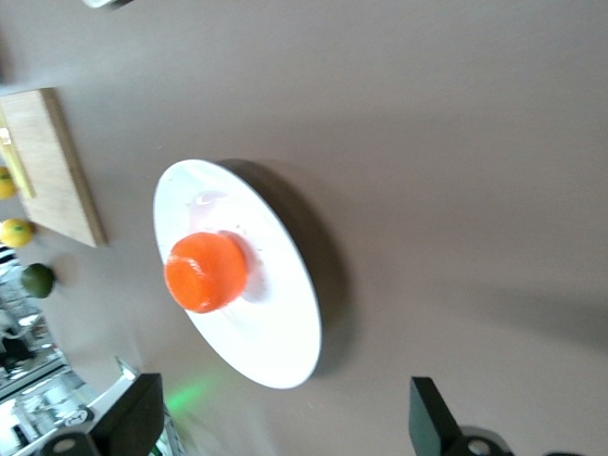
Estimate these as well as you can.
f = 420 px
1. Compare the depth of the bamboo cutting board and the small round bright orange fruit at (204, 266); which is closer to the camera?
Out of the bamboo cutting board and the small round bright orange fruit at (204, 266), closest to the camera is the small round bright orange fruit.
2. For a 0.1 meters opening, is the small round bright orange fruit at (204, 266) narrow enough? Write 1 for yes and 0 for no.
1
